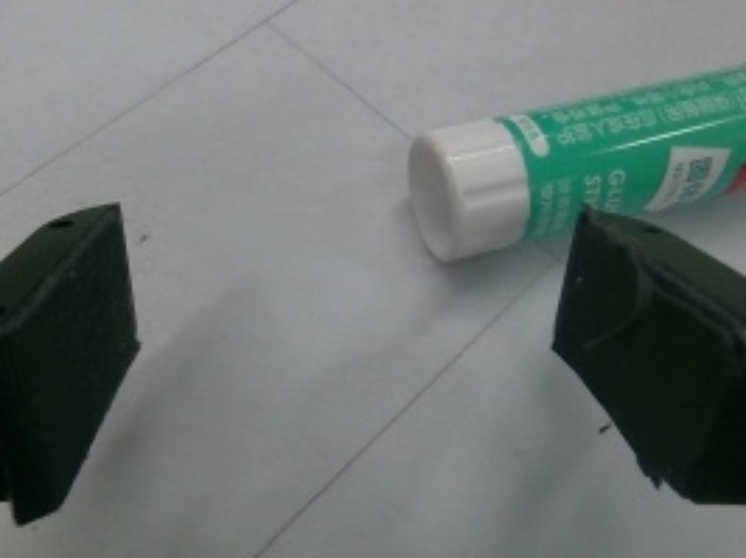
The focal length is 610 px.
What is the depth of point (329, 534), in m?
0.106
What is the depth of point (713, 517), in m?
0.107
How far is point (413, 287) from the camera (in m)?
0.125
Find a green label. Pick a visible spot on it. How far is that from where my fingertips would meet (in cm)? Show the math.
Where the fingertips would meet: at (332, 276), depth ≈ 10.8 cm
Green label: at (646, 150), depth ≈ 10.8 cm
Ahead = object depth − fingertip depth = 10.8 − 10.8 = 0.0 cm
Right of the fingertips ≈ 5.6 cm
Down from the fingertips ≈ -2.3 cm
Total distance = √(ahead² + right² + down²) = √(0.0² + 5.6² + (-2.3)²) = 6.1 cm
